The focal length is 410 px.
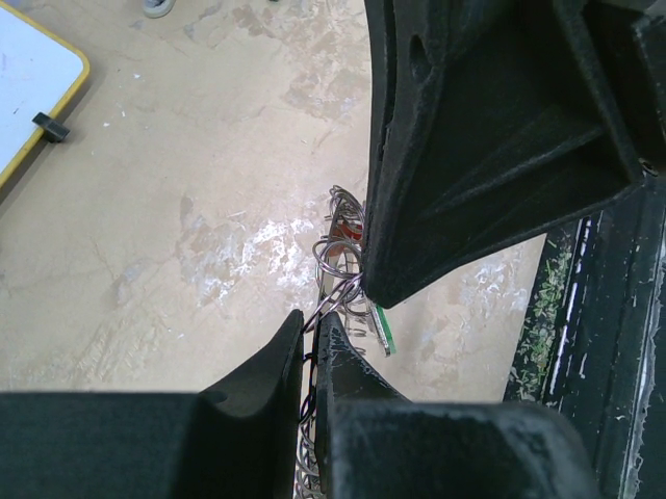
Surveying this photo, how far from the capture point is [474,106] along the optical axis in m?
0.09

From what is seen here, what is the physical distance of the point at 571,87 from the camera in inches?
3.34

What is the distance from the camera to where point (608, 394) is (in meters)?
0.31

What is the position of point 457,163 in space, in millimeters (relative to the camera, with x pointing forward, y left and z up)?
(101, -30, 22)

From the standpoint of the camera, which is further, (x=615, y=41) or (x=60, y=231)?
(x=60, y=231)

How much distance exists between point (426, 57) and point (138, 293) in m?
0.37

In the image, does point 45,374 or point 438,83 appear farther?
point 45,374

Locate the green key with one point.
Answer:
[383,331]

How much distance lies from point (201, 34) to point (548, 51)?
1.667ft

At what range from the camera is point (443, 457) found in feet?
0.10

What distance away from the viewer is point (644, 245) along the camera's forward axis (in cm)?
35.1

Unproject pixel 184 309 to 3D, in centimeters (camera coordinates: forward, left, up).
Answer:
(36.4, 13.8, -5.1)

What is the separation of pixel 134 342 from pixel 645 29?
0.39 meters

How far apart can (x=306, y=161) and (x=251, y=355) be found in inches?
7.71

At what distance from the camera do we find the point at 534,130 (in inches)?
3.82

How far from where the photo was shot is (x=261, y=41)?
0.47m

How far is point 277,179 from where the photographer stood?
15.99 inches

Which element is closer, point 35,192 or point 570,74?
point 570,74
